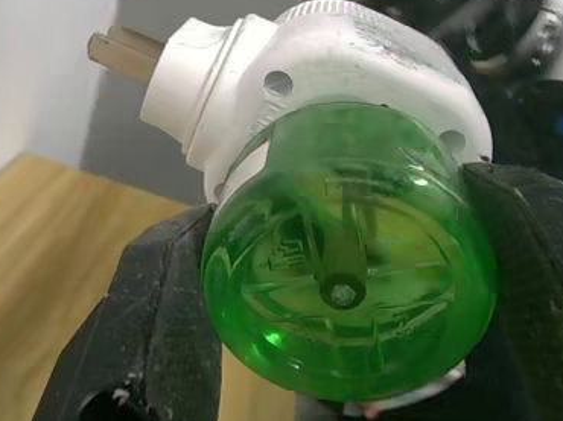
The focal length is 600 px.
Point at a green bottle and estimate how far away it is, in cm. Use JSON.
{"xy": [349, 271], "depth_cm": 8.6}
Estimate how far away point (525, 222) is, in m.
0.07
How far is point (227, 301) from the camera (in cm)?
9.0
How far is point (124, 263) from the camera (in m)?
0.08
